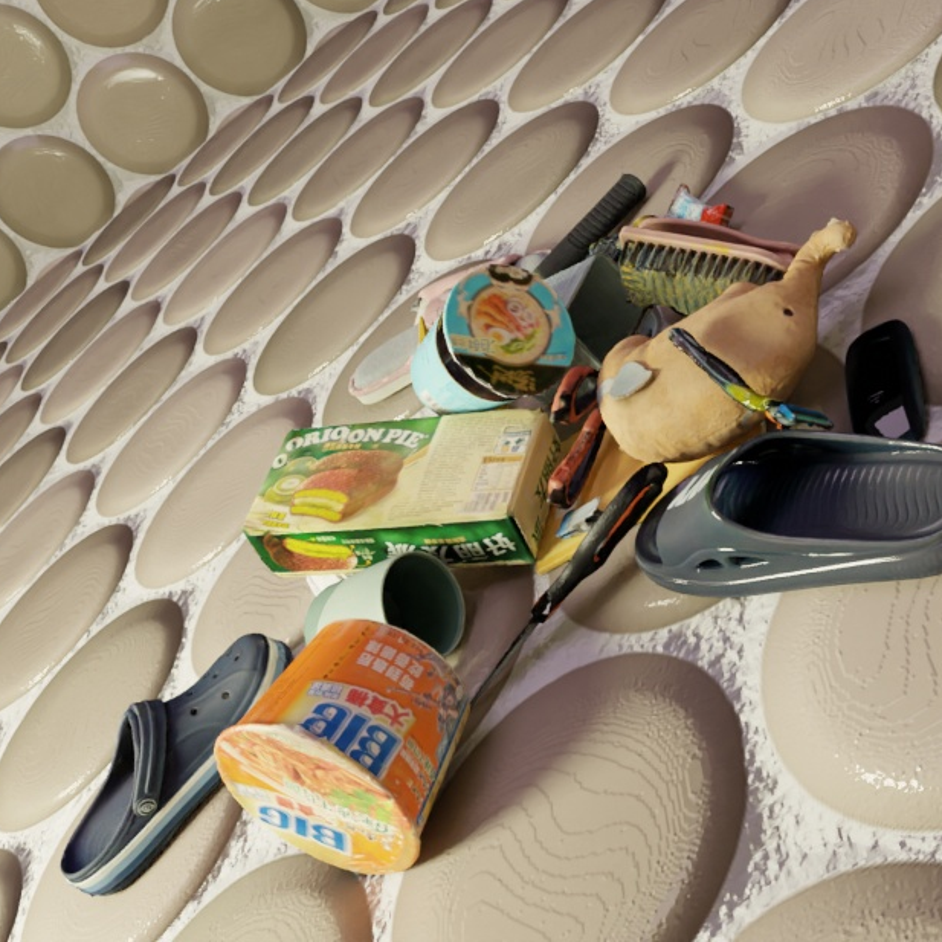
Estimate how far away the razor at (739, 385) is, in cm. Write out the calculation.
Edges: (669, 329), (832, 429)
Physical span across the view ≈ 12.6 cm
Span in the image = √((832 − 669)² + (429 − 329)²) = 191 px
Focal length ≈ 1400 px
Depth = focal length × physical span ÷ span in the image = 1400 × 12.6 ÷ 191 = 92.4 cm
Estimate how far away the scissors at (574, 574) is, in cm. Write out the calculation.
Edges: (660, 464), (467, 706)
Physical span across the view ≈ 21.9 cm
Span in the image = √((660 − 467)² + (706 − 464)²) = 310 px
Depth = focal length × physical span ÷ span in the image = 1400 × 21.9 ÷ 310 = 98.9 cm
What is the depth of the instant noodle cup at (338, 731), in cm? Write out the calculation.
Edges: (381, 622), (304, 853)
Physical span across the view ≈ 16.3 cm
Span in the image = √((381 − 304)² + (853 − 622)²) = 243 px
Depth = focal length × physical span ÷ span in the image = 1400 × 16.3 ÷ 243 = 93.9 cm
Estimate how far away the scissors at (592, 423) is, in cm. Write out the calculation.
Edges: (647, 307), (551, 504)
Physical span across the view ≈ 16.9 cm
Span in the image = √((647 − 551)² + (504 − 307)²) = 219 px
Depth = focal length × physical span ÷ span in the image = 1400 × 16.9 ÷ 219 = 108.0 cm
